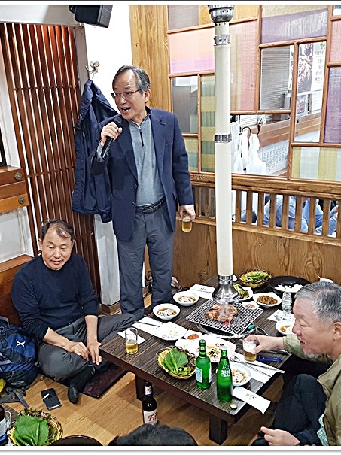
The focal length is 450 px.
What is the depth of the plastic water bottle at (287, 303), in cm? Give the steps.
Edge pixels: (287, 291), (286, 318)
True size ≈ 14.7 cm
Size in the image = √((287 - 286)² + (318 - 291)²) = 27 px
Depth = focal length × true size / size in the image = 450 × 14.7 / 27 = 245.0 cm
